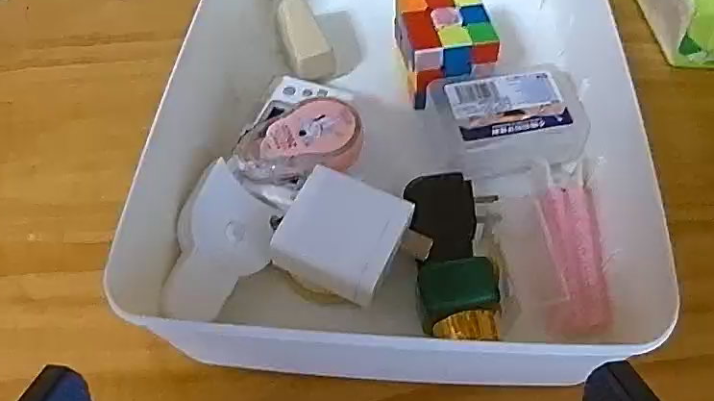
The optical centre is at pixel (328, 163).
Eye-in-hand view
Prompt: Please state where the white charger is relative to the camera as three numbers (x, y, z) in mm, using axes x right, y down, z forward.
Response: (1, 18, 285)

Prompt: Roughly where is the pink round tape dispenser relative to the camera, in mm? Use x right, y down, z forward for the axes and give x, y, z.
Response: (-17, -34, 323)

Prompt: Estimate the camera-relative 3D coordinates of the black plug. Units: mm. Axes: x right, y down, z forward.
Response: (54, 10, 312)

